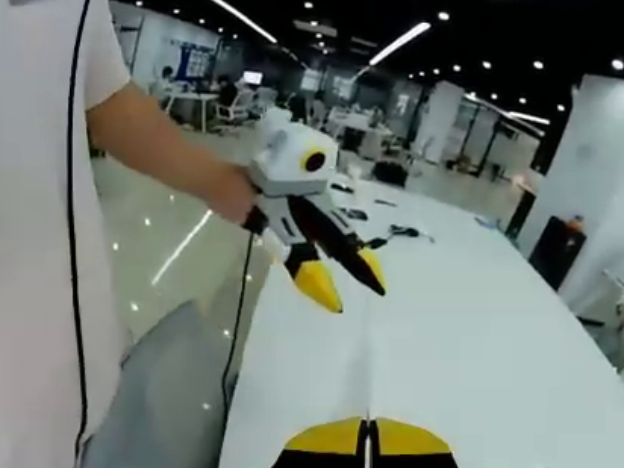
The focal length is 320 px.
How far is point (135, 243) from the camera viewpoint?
2618 mm

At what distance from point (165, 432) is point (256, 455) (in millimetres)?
142

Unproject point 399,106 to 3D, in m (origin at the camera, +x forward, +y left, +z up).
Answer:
(6.461, -1.802, 2.835)

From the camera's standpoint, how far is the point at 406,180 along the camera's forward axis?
5.508 m

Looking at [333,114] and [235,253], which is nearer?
[235,253]

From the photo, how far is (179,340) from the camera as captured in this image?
1.374ft

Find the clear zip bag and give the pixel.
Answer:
(368, 358)

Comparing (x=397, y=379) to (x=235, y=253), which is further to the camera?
(x=235, y=253)

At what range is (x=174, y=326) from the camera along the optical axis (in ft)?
1.374

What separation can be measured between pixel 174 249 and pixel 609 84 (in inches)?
178.98

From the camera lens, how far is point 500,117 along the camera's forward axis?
5664 millimetres

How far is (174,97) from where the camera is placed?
200.63 inches

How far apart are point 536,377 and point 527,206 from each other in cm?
337.9

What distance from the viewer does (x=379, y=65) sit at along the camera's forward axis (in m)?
6.239

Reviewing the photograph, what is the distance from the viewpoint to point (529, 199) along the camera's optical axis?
10.639ft

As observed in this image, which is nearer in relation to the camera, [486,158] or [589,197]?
[589,197]

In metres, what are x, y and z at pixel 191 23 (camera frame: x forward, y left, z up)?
(5.656, 2.860, 4.694)

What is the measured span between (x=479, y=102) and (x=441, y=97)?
0.827m
